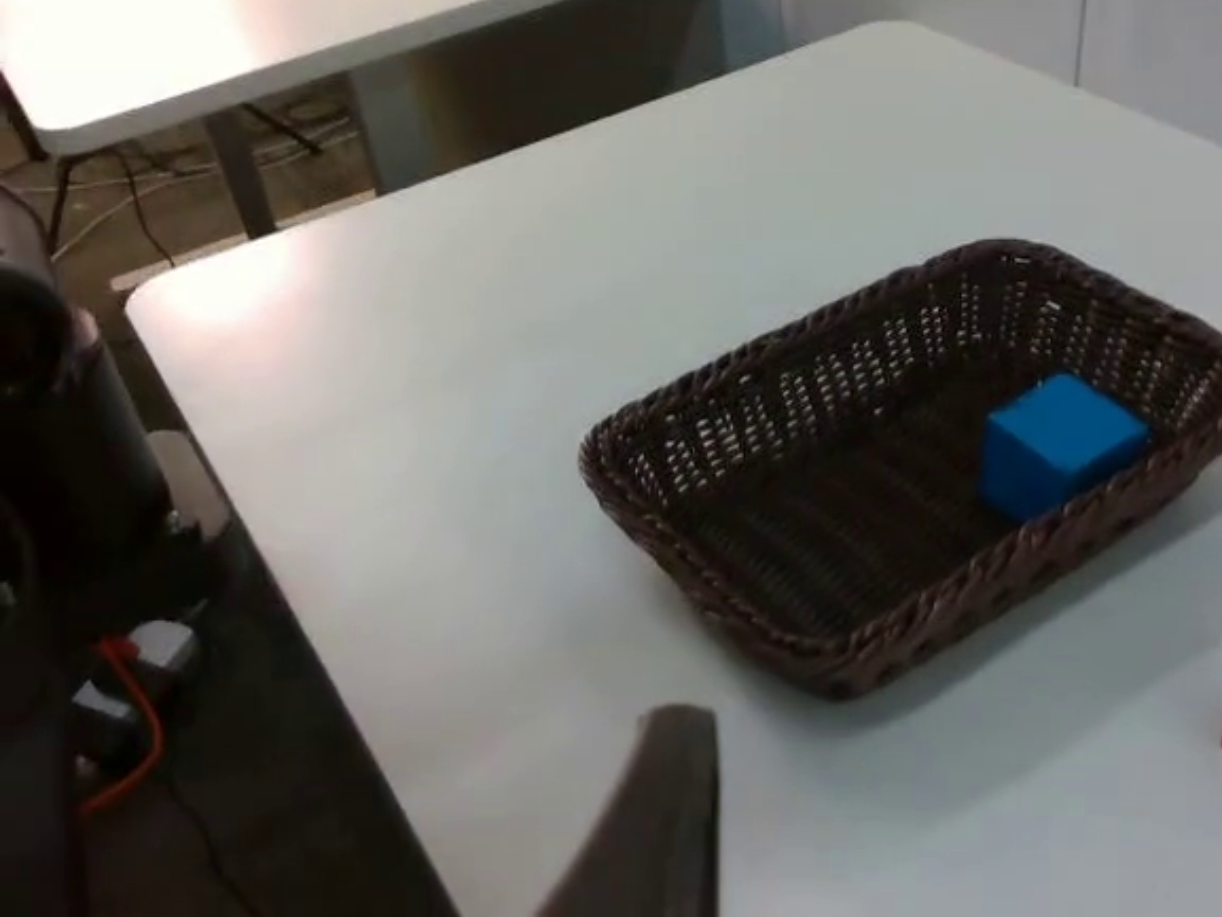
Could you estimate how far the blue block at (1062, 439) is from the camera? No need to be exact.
23 inches
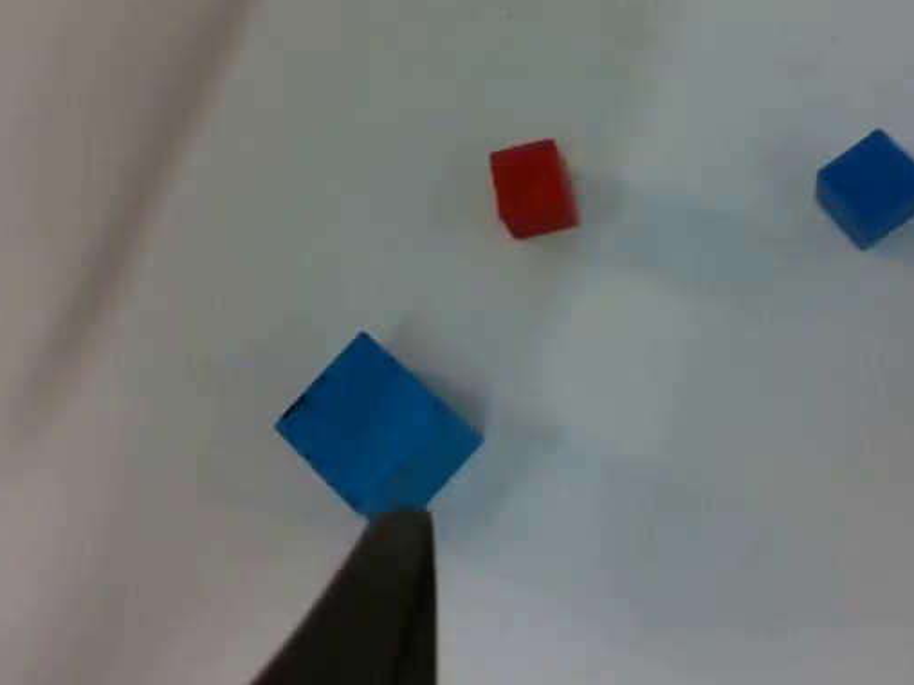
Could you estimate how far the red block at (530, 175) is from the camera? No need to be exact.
17 inches
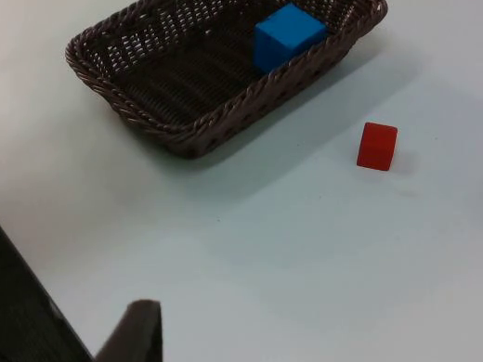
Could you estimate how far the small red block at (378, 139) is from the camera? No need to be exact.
20 inches
